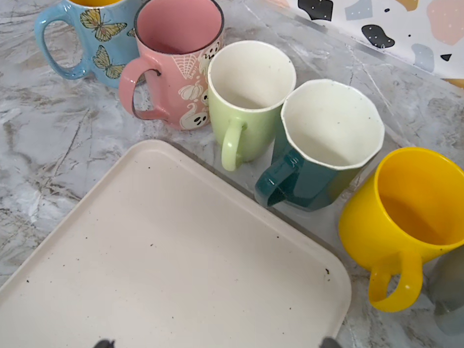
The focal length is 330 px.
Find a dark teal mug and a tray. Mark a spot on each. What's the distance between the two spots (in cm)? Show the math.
Dark teal mug: pixel (330, 132), depth ≈ 31.8 cm
Tray: pixel (169, 270), depth ≈ 32.4 cm
Difference across the image ≈ 19.9 cm
Depth difference = 32.4 - 31.8 = 0.6 cm
Straight-line distance = sqrt(difference across the image^2 + depth difference^2) = sqrt(19.9^2 + 0.6^2) = 19.9 cm
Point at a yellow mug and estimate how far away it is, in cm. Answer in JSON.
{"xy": [412, 214], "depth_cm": 31.8}
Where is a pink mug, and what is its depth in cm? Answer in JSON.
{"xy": [179, 19], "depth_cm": 35.4}
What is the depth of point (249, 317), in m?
0.305
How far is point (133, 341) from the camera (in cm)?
29.5
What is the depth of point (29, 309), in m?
0.306
